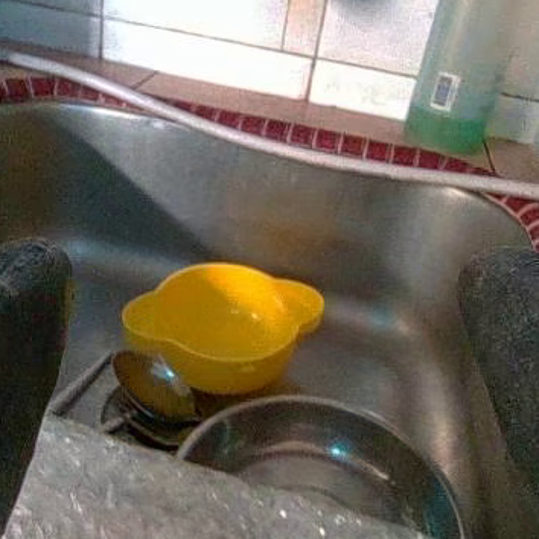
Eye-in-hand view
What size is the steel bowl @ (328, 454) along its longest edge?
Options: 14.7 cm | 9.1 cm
14.7 cm
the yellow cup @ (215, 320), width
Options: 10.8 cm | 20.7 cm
10.8 cm
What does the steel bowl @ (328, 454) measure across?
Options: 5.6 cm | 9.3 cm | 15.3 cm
5.6 cm
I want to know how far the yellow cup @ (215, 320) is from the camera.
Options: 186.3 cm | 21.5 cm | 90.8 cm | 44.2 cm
44.2 cm
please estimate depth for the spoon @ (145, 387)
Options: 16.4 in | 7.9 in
16.4 in
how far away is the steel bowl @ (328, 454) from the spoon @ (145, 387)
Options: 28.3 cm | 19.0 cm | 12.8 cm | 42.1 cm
12.8 cm
